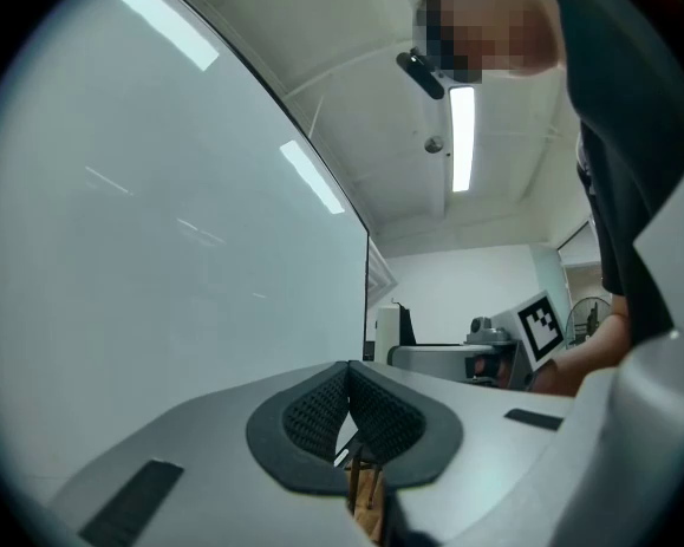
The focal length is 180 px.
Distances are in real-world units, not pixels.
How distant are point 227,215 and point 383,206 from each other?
350.6 centimetres

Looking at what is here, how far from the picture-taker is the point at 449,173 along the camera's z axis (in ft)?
8.34

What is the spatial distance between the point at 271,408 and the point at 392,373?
0.06 metres

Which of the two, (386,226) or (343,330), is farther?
(386,226)

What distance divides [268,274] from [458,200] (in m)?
4.02

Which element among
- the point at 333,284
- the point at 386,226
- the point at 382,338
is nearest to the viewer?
the point at 382,338

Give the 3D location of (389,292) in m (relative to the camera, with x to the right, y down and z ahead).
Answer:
(0.906, 0.361, 3.328)

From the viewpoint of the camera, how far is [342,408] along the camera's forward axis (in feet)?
0.30

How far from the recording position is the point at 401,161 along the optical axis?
2396mm

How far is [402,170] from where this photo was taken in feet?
8.38

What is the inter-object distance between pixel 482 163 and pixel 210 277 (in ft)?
11.95

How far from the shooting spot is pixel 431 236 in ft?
11.07

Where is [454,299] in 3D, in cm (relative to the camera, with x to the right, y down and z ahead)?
(190.2, 43.1, 268.8)

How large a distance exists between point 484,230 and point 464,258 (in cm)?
74.3

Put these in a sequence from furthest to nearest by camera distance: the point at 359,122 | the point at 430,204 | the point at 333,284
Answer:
the point at 430,204, the point at 359,122, the point at 333,284

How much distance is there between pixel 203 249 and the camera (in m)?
0.20

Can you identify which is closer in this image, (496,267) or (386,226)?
(496,267)

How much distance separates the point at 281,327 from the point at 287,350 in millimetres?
48

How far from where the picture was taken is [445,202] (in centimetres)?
321.5

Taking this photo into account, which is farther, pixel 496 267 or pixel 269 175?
pixel 496 267

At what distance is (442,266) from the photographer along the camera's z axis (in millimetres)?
3032

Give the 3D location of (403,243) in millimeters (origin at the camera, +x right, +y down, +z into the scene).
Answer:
(1296, -635, 3629)

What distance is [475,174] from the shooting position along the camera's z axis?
95.37 inches
